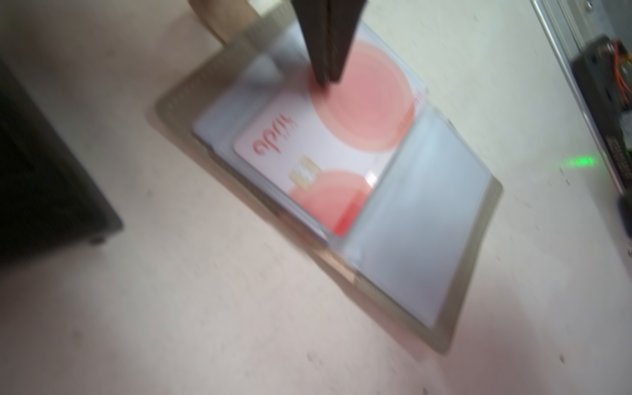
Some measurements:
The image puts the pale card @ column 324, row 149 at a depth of 9.0 centimetres.
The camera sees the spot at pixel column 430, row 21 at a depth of 14.5 centimetres.
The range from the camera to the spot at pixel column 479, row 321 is 12.9 centimetres.
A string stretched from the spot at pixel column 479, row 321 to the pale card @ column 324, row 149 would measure 13.0 centimetres.
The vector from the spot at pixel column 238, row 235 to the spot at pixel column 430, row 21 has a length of 16.9 centimetres.
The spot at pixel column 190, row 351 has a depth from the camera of 7.6 centimetres.
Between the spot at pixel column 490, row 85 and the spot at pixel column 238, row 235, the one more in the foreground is the spot at pixel column 238, row 235.
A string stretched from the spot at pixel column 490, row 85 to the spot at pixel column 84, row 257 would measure 23.6 centimetres.
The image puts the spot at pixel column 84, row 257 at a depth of 7.0 centimetres.
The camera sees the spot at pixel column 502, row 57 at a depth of 17.1 centimetres.
